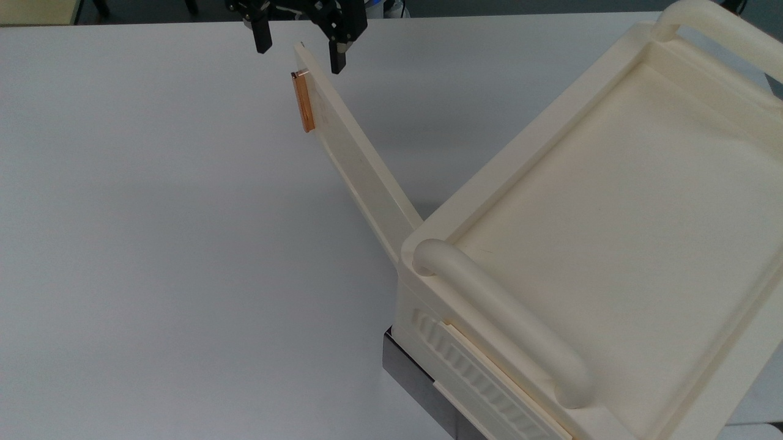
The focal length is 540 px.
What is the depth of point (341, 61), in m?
0.569
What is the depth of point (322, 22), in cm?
53.2
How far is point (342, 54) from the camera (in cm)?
56.3
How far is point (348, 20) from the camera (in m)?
0.521
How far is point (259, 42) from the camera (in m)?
0.593
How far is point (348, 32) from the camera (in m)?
0.531
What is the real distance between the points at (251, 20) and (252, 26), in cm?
0.8
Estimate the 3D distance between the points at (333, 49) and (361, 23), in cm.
3.8
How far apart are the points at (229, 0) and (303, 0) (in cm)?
9.7
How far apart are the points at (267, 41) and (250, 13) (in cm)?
4.4
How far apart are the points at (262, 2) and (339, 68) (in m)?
0.099
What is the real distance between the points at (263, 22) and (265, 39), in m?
0.019
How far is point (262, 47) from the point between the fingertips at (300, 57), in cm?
4.4
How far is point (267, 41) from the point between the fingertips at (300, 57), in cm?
4.4
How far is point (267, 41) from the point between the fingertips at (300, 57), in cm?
4.5
